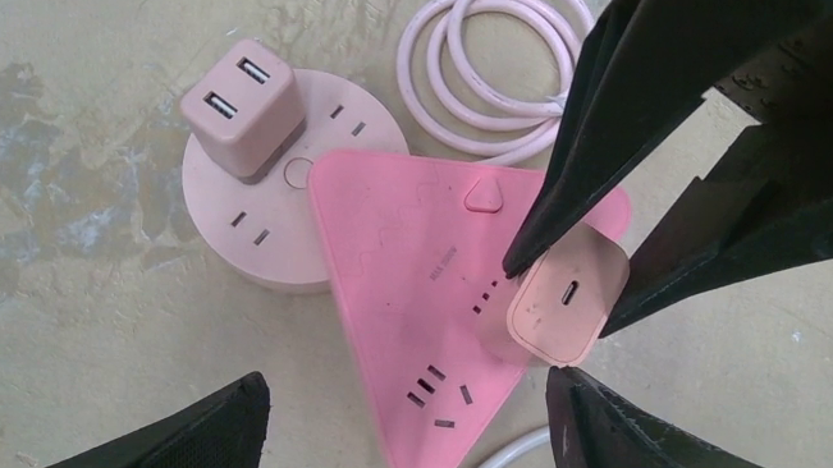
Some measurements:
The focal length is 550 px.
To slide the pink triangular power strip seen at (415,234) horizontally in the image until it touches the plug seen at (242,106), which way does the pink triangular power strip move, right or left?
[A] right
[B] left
[B] left

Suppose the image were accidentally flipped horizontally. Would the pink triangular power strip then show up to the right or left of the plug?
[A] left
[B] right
[A] left

